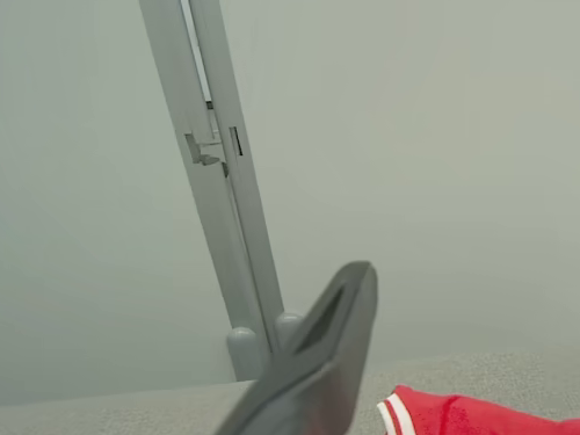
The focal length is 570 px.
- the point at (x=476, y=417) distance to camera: 12 inches
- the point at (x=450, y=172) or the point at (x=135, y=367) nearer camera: the point at (x=450, y=172)
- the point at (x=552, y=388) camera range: 16 inches
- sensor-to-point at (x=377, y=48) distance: 24 inches
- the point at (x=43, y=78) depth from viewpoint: 27 inches
